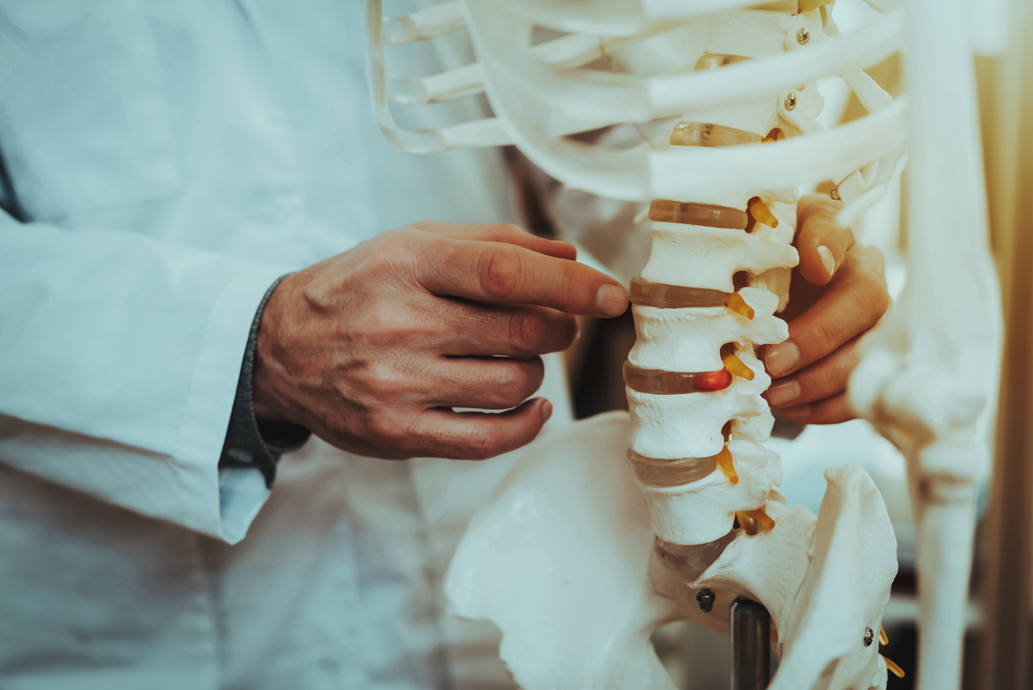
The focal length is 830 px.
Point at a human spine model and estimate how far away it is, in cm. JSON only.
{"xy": [711, 325], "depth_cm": 33.7}
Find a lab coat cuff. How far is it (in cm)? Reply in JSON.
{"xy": [217, 408], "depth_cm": 44.4}
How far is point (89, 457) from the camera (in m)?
0.462
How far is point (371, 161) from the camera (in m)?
0.597
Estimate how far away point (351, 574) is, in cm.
57.4
